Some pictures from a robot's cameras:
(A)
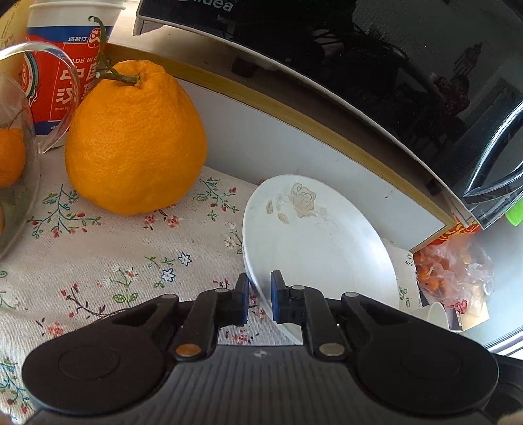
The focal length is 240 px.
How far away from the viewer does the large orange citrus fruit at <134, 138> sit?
4.2 inches
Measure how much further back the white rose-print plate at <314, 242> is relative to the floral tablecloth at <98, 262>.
3.6 inches
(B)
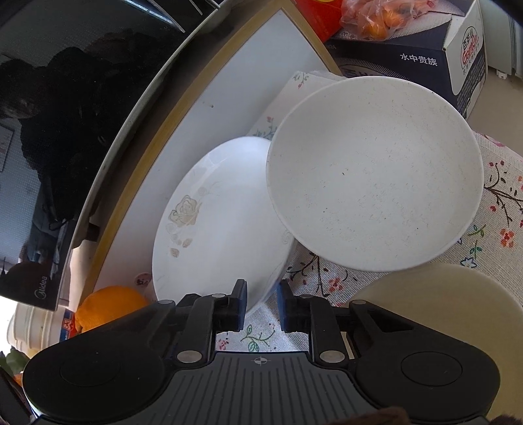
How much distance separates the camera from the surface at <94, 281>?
10.7 inches
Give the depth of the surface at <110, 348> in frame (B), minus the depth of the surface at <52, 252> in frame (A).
-2.3 inches
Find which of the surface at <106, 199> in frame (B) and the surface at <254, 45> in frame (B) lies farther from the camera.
The surface at <106, 199> in frame (B)
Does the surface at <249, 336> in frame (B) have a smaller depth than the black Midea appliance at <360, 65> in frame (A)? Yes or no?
No
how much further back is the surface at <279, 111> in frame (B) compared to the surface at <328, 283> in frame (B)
3.1 inches
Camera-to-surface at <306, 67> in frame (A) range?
5.1 inches
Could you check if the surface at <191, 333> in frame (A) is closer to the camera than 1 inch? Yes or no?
No
